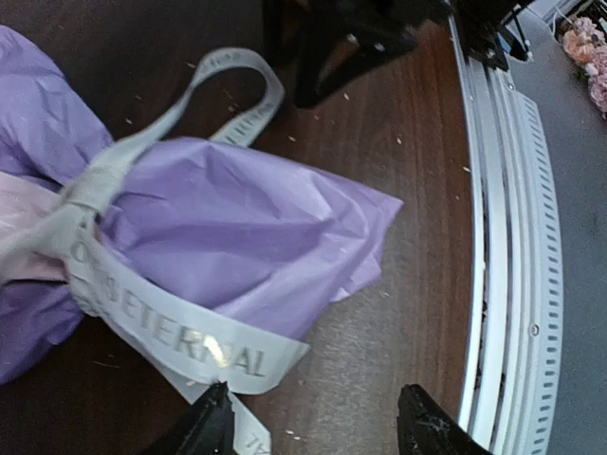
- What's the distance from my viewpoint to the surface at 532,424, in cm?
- Around 20.6 centimetres.
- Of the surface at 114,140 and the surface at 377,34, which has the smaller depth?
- It looks like the surface at 377,34 is nearer.
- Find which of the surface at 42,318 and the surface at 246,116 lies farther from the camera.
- The surface at 246,116 is farther.
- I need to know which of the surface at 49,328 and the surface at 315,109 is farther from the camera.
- The surface at 315,109, it's more distant.
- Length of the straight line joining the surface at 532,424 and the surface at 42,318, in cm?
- I'd say 36.8 centimetres.
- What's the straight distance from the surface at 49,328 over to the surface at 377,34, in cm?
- About 21.9 centimetres apart.
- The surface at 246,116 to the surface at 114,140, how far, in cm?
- I get 9.6 centimetres.
